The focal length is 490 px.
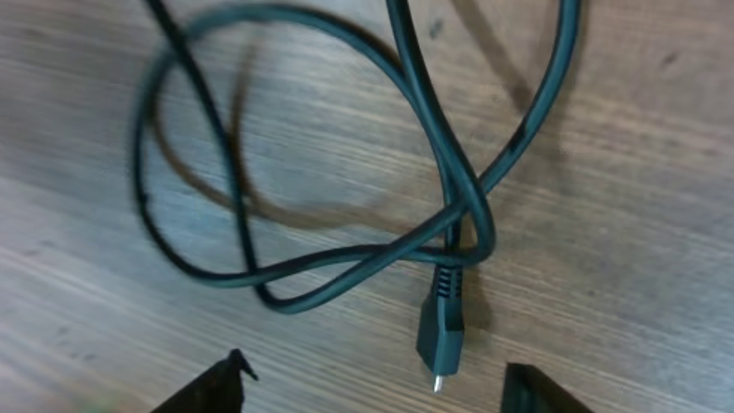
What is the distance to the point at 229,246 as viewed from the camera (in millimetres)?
218

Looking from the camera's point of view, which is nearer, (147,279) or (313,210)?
(313,210)

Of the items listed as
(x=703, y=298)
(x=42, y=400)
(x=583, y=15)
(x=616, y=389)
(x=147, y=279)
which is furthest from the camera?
(x=42, y=400)

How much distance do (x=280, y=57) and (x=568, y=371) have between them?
0.158 metres

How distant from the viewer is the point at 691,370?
0.541 feet

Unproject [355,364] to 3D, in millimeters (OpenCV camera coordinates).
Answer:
(-5, 73, 223)

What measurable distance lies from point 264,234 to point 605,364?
0.143 metres

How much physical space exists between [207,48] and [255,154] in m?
0.042

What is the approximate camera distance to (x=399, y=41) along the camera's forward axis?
0.146 metres

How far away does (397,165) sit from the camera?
6.73 inches

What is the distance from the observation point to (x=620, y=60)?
0.434 feet

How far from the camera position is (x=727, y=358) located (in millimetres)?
158

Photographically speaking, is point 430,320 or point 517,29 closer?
point 517,29

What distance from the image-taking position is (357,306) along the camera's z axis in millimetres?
207

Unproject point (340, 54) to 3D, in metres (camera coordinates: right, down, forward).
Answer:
(-0.009, -0.050, 0.161)

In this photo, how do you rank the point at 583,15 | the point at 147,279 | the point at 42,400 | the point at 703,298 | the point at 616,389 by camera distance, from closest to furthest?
the point at 583,15 → the point at 703,298 → the point at 616,389 → the point at 147,279 → the point at 42,400

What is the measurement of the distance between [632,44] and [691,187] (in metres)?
0.046

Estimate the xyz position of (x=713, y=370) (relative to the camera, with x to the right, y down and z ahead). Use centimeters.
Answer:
(11.9, 5.6, 16.2)

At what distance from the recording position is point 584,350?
0.579 ft

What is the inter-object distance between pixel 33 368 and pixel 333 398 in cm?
24.1

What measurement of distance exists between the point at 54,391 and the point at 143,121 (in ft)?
0.835

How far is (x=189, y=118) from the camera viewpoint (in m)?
0.196

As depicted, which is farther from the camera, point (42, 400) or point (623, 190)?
point (42, 400)
